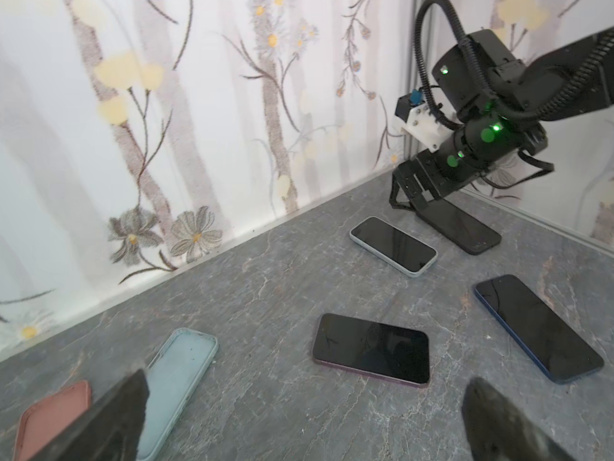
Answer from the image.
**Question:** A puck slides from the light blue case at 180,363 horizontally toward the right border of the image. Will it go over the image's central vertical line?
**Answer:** yes

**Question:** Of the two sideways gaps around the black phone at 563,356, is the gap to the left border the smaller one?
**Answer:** no

